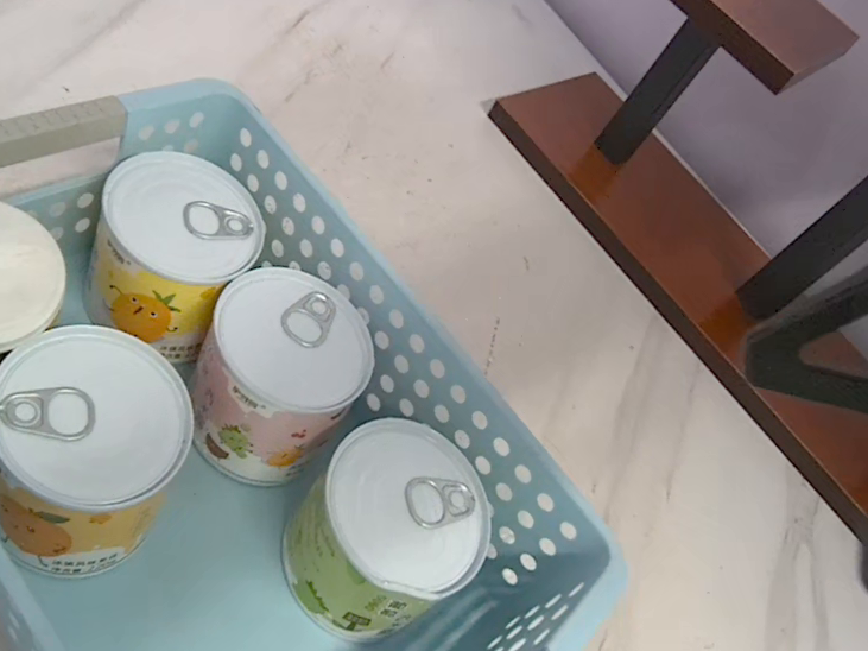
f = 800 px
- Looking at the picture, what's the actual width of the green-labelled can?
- 73 mm
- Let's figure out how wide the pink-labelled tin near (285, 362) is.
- 68 mm
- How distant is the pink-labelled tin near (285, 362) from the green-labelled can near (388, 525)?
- 80 mm
